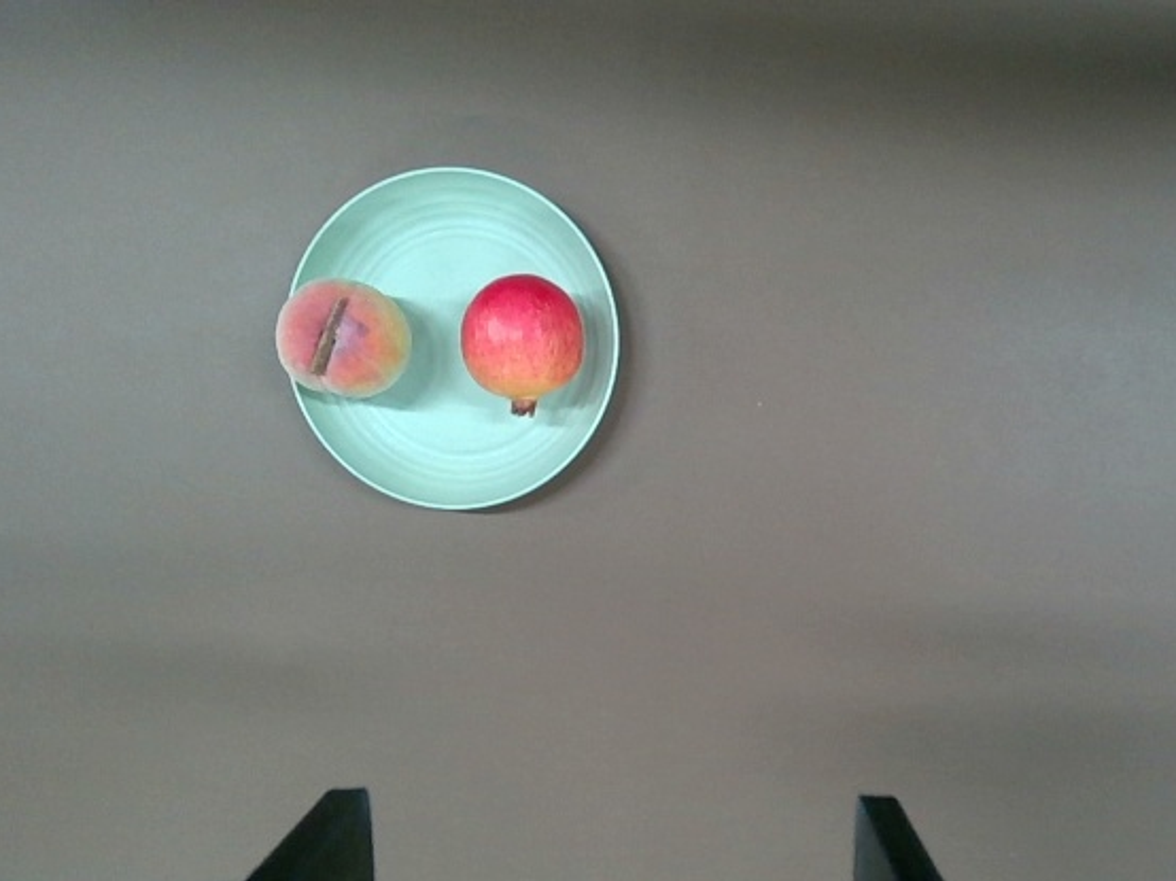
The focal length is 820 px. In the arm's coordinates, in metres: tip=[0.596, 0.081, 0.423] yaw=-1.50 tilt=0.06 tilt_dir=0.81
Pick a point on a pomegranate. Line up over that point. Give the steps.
Pomegranate: at (523, 340)
Going straight down, the gripper lands at: (678, 552)
Offset right in the picture ≈ -0.090 m
Offset up in the picture ≈ 0.141 m
Picture right, in the arm's axes = (cos(yaw), sin(yaw)) = (cos(-1.50), sin(-1.50)) = (0.071, -0.997)
Picture up, in the arm's axes = (-sin(yaw), cos(yaw)) = (0.997, 0.071)
Move = offset right × picture right + offset up × picture up = -0.090 × (0.071, -0.997) + 0.141 × (0.997, 0.071) = (0.134, 0.100) m
Goal = tip + move = (0.596, 0.081) + (0.134, 0.100) = (0.730, 0.181) m
Distance to move = √(0.134² + 0.100²) = 0.167 m
Lined up before the move (within 0.02 m)? 0.167 ≥ 0.02, so no
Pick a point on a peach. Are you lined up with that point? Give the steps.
Peach: at (342, 334)
Going straight down, the gripper lands at: (678, 552)
Offset right in the picture ≈ -0.206 m
Offset up in the picture ≈ 0.149 m
Picture right, in the arm's axes = (cos(yaw), sin(yaw)) = (cos(-1.50), sin(-1.50)) = (0.071, -0.997)
Picture up, in the arm's axes = (-sin(yaw), cos(yaw)) = (0.997, 0.071)
Move = offset right × picture right + offset up × picture up = -0.206 × (0.071, -0.997) + 0.149 × (0.997, 0.071) = (0.134, 0.216) m
Goal = tip + move = (0.596, 0.081) + (0.134, 0.216) = (0.730, 0.297) m
Distance to move = √(0.134² + 0.216²) = 0.254 m
Lined up (within 0.02 m)? 0.254 ≥ 0.02, so no
